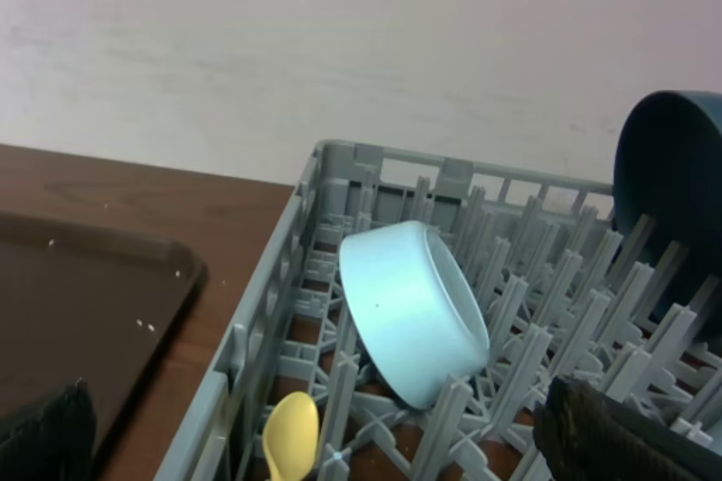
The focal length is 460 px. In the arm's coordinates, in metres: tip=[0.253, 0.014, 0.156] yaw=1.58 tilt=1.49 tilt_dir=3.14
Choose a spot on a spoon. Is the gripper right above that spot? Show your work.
Spoon: at (290, 443)
Where the gripper would land: below the image
Gap right in the image ≈ 0.001 m
Gap up in the image ≈ 0.098 m
Image right, in the arm's axes = (cos(yaw), sin(yaw)) = (cos(1.58), sin(1.58)) = (-0.009, 1.000)
Image up, in the arm's axes = (-sin(yaw), cos(yaw)) = (-1.000, -0.009)
Move = gap right × image right + gap up × image up = 0.001 × (-0.009, 1.000) + 0.098 × (-1.000, -0.009) = (-0.098, 0.000) m
Target = tip + move = (0.253, 0.014) + (-0.098, 0.000) = (0.155, 0.014) m
Length of the move = √((-0.098)² + 0.000²) = 0.098 m
Lined up (within 0.02 m)? 0.098 ≥ 0.02, so no
